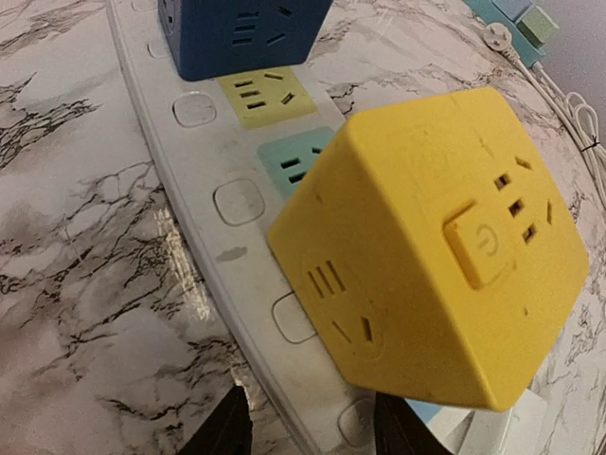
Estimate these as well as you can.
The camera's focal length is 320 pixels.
what is distance of the point at 76,35 to the camera
Use centimetres.
13.6 cm
camera to the point at 451,350 distance pls
Use centimetres.
4.6 cm
Which object lies further away from the lens, the point at 289,208 or the point at 65,21?
the point at 65,21
Where along the depth axis is the point at 41,333, counting from the camera? Use centimetres.
9.0 cm
Camera-to-point at 212,311 range? Use centimetres.
11.7 cm
Along the viewing direction, how far away is the point at 361,443? Use centimetres.
9.2 cm
